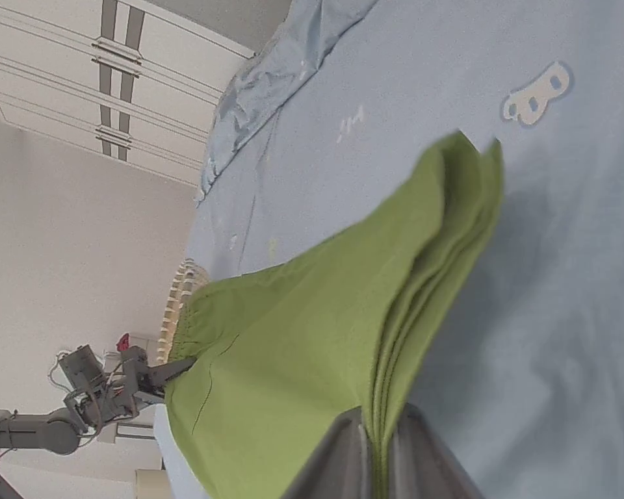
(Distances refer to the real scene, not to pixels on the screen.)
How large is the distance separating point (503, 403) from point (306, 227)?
0.29 metres

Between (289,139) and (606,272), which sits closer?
(606,272)

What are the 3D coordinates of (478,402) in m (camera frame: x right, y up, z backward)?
(0.085, -0.082, -0.155)

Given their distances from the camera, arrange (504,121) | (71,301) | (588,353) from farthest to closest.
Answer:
(71,301), (504,121), (588,353)

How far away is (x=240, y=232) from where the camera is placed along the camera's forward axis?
0.65m

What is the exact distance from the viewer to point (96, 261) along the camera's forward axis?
3196mm

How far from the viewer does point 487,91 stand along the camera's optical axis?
19.6 centimetres

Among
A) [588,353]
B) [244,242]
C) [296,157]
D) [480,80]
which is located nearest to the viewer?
[588,353]

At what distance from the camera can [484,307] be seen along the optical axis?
0.546 ft

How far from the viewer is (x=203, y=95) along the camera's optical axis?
153.8 cm

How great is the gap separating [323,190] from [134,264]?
11.499 ft

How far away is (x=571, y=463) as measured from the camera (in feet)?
0.34

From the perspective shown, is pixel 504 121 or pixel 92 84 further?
pixel 92 84

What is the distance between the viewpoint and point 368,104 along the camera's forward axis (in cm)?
34.0

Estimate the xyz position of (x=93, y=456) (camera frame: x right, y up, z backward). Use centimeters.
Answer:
(-226.3, -205.5, -285.4)

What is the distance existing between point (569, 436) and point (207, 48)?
5.057 ft

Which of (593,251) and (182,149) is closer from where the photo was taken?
(593,251)

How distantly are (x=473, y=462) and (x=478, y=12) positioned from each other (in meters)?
0.32

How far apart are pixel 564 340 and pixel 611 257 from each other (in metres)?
0.04

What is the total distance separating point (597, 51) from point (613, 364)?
0.543 ft

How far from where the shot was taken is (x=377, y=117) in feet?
1.04

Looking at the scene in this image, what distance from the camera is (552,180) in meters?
0.14

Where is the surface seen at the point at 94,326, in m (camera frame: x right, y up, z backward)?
(-2.213, -0.773, -3.145)
